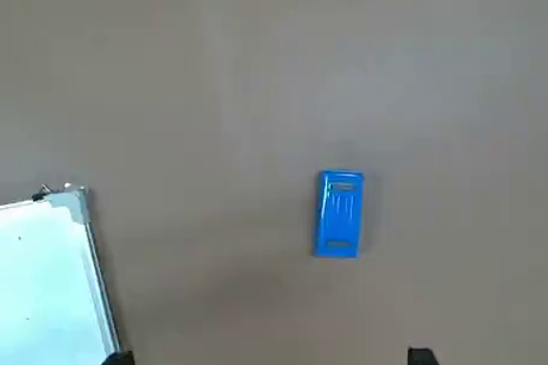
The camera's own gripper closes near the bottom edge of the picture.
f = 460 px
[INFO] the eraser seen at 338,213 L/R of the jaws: right
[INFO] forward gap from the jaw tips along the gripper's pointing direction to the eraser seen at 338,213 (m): 0.413
